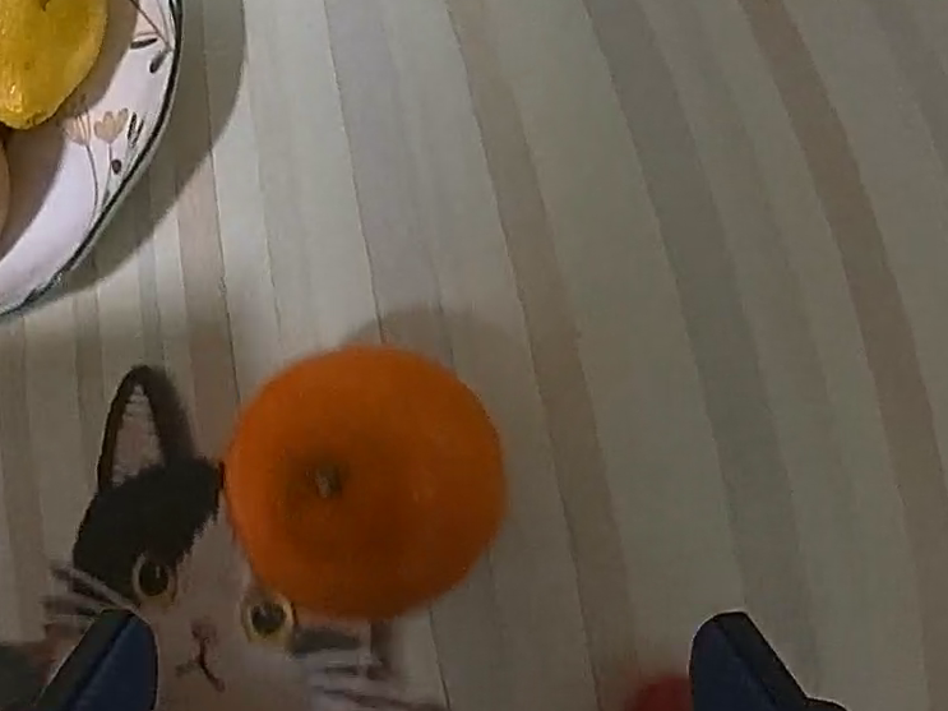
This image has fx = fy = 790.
### Please state how far the lemon @ column 18, row 17 has to travel left/right, up/down and forward/back, in directions relative to the camera, to get to the orange @ column 365, row 460. I need it in mm.
right: 111 mm / down: 129 mm / back: 37 mm

### Is the orange @ column 365, row 460 narrower than a width of 90 mm? Write 1 for yes and 0 for no.
1

